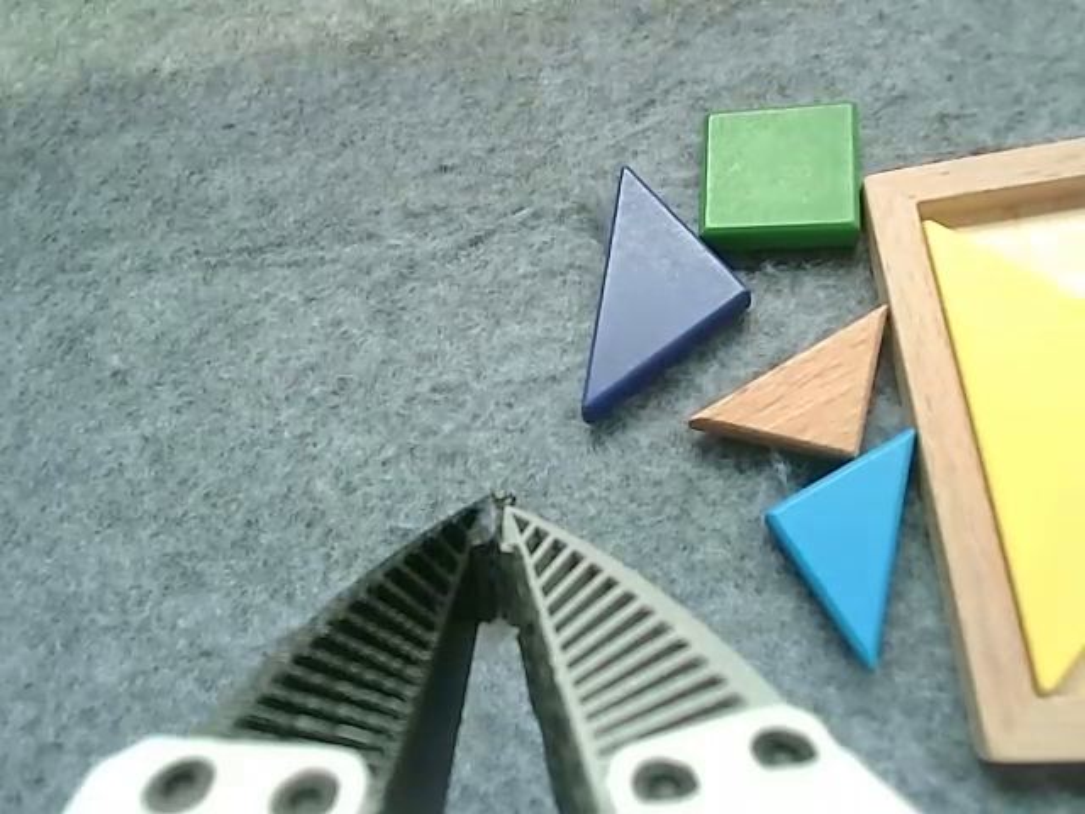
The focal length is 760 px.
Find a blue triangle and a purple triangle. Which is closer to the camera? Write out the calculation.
Blue triangle: at (846, 535), depth ≈ 14.6 cm
Purple triangle: at (651, 299), depth ≈ 17.2 cm
Compare the depths: 14.6 < 17.2
Closer to the camera: blue triangle
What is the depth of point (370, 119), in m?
0.225
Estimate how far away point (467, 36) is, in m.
0.226
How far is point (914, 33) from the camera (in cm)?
18.9
